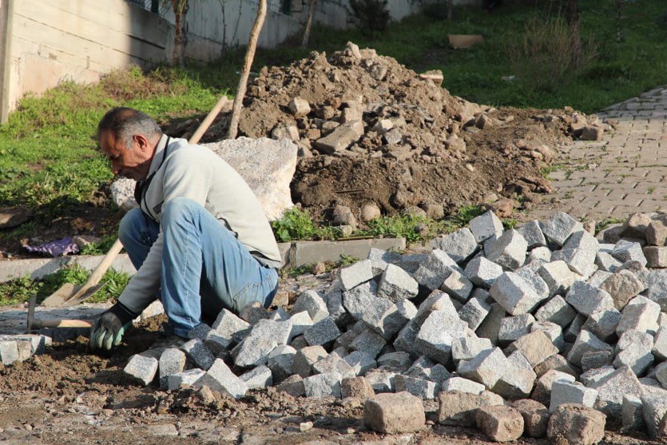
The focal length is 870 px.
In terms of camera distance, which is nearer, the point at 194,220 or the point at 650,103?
the point at 194,220

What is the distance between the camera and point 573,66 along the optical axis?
1284cm

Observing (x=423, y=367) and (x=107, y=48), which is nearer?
(x=423, y=367)

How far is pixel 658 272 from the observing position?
168 inches

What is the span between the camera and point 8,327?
5.03 metres

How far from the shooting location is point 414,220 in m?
7.05

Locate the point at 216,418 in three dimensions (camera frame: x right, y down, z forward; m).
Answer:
(-0.45, 0.76, 3.40)

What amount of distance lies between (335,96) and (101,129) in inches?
205

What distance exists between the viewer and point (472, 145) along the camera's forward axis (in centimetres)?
900

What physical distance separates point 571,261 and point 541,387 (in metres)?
1.08

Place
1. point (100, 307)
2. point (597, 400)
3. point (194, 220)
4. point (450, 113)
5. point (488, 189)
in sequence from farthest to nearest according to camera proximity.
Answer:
point (450, 113) > point (488, 189) > point (100, 307) > point (194, 220) > point (597, 400)

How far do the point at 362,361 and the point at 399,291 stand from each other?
1.56ft

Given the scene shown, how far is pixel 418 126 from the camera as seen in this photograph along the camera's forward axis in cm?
893

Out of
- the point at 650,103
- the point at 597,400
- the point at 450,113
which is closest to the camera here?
the point at 597,400

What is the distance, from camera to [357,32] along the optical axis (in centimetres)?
1817

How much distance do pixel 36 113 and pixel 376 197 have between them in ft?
17.5

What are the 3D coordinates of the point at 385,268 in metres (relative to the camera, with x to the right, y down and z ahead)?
(0.27, 0.23, 4.45)

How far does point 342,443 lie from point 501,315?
4.47ft

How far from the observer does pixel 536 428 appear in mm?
3113

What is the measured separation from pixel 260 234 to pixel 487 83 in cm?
937

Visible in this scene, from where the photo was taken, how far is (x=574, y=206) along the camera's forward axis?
712 cm

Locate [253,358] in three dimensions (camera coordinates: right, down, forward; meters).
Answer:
(-0.36, 0.61, 3.94)
